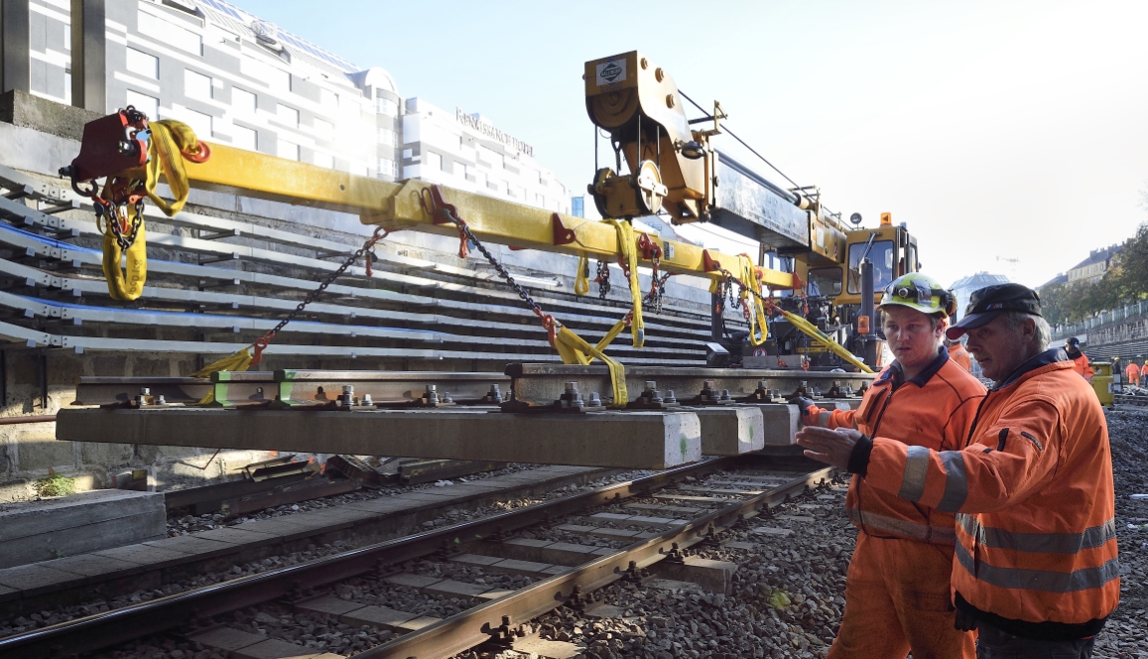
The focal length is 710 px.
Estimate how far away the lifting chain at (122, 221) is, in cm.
415.2
